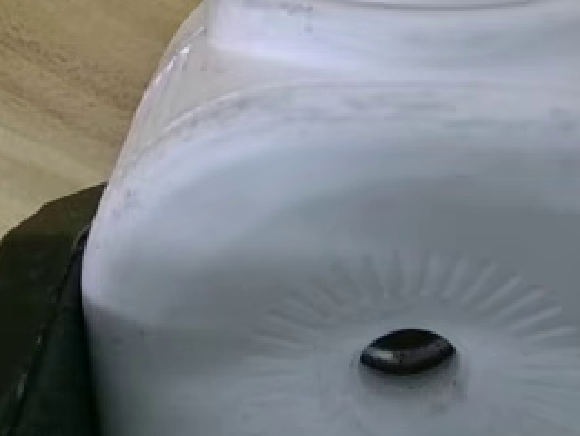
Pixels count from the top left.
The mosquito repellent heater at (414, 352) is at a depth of 3.1 inches.
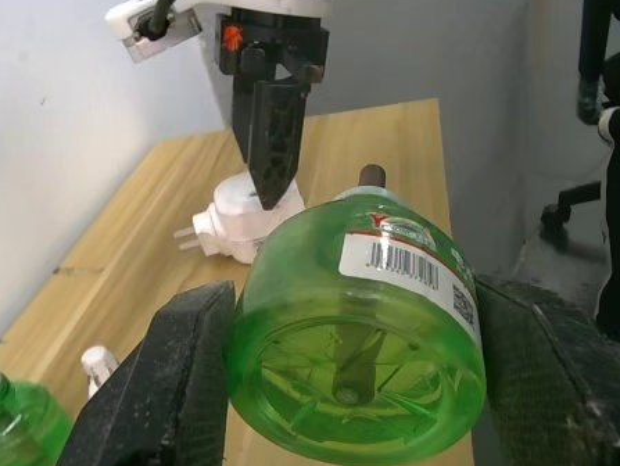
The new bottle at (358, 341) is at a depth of 3.3 inches.
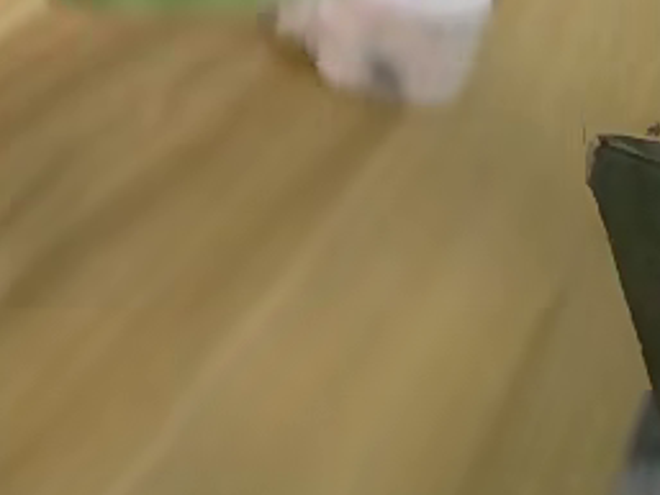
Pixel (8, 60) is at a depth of 13.1 inches.
